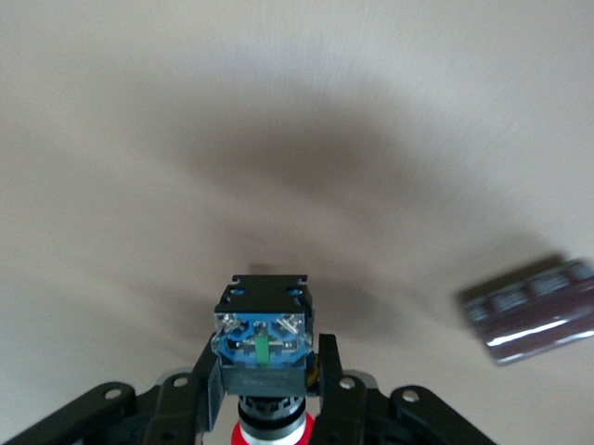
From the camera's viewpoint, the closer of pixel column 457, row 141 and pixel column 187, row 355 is pixel column 457, row 141.
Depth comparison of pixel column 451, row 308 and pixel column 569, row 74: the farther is pixel column 451, row 308.
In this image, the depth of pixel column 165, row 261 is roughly eighteen centimetres.
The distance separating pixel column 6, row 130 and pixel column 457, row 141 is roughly twenty centimetres.
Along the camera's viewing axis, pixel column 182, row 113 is fifteen centimetres out.
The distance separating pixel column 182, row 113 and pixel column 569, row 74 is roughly sixteen centimetres.
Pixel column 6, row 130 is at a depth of sixteen centimetres.
